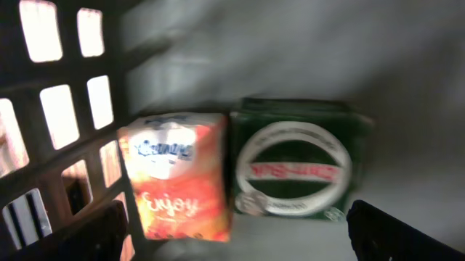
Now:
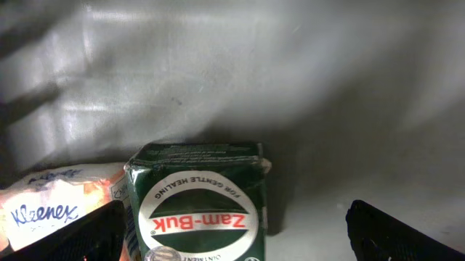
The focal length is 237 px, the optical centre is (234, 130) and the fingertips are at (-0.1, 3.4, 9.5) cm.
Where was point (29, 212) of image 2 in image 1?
[150, 146]
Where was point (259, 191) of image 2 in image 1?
[358, 146]
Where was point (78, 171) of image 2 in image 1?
[187, 116]
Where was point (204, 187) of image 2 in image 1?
[303, 138]
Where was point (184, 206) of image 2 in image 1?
[282, 155]
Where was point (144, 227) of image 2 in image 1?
[241, 171]
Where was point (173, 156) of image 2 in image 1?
[275, 108]
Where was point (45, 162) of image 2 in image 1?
[149, 109]
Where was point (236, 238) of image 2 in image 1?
[323, 190]
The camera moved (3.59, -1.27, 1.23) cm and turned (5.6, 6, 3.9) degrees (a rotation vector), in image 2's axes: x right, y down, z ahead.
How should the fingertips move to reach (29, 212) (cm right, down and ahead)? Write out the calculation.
Same point in image 1: (150, 146)
Lens distortion: small
Without the rotation = (150, 146) rotated by (-5.6, -6, -3.9) degrees = (122, 178)
Parallax in x = 122 - 29 = 93 px
Pixels from centre = 122 - 234 = -112 px
Depth = (focal length × move right - pixels from centre × move ahead) / parallax = (237 × 3.59 - (-112) × 1.23) / 93 = (850.83 - (-137.76)) / 93 = 988.59 / 93 = 10.6 cm
Right of the camera = (x - centre x) × depth / focal length = (29 - 234) × 10.6 / 237 = -9.2 cm
Down from the camera = (y - centre y) × depth / focal length = (212 - 130) × 10.6 / 237 = 3.7 cm
Offset = (right, down, depth) - fingertips = (-9.2, 3.7, 10.6) - (-0.1, 3.4, 9.5) = (-9.1, 0.3, 1.1) cm
Between the fingers? no
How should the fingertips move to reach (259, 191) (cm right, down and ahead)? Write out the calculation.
Same point in image 1: (358, 146)
Lens distortion: small
Without the rotation = (358, 146) rotated by (-5.6, -6, -3.9) degrees = (330, 161)
Parallax in x = 330 - 259 = 71 px
Pixels from centre = 330 - 234 = 96 px
Depth = (focal length × move right - pixels from centre × move ahead) / parallax = (237 × 3.59 - 96 × 1.23) / 71 = (850.83 - 118.08) / 71 = 732.75 / 71 = 10.3 cm
Right of the camera = (x - centre x) × depth / focal length = (259 - 234) × 10.3 / 237 = 1.1 cm
Down from the camera = (y - centre y) × depth / focal length = (191 - 130) × 10.3 / 237 = 2.7 cm
Offset = (right, down, depth) - fingertips = (1.1, 2.7, 10.3) - (-0.1, 3.4, 9.5) = (1.2, -0.7, 0.8) cm
Between the fingers? maybe
